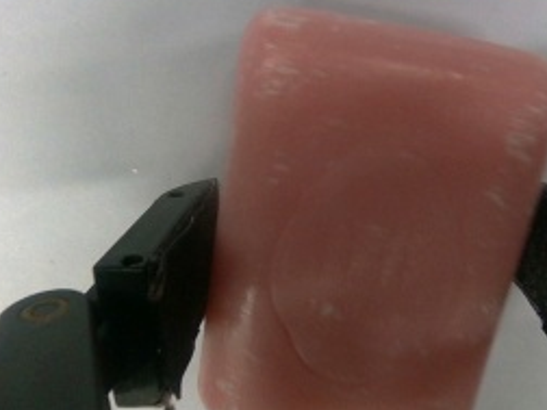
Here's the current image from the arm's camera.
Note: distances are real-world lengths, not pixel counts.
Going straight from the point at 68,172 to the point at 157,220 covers 0.042 m.
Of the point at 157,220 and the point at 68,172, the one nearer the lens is the point at 157,220.
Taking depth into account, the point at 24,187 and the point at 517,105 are 0.102 m apart.
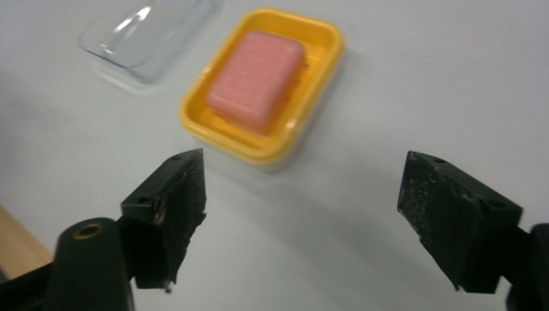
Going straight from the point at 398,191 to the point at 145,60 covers 0.269 m.
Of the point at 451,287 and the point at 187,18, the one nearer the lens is the point at 451,287.
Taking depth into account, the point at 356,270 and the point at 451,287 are 0.057 m apart.
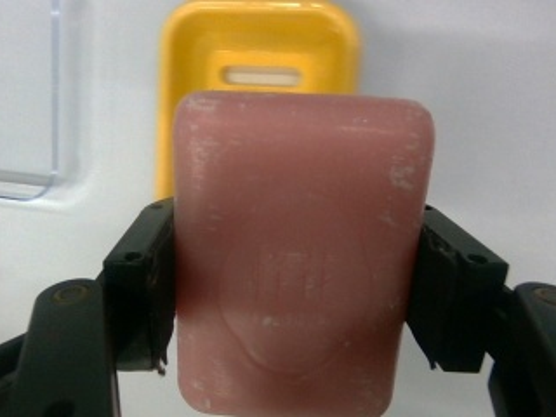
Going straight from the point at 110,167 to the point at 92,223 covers 0.038 m.
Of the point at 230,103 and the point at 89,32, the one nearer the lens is the point at 230,103.
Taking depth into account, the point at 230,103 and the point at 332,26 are 0.123 m apart.
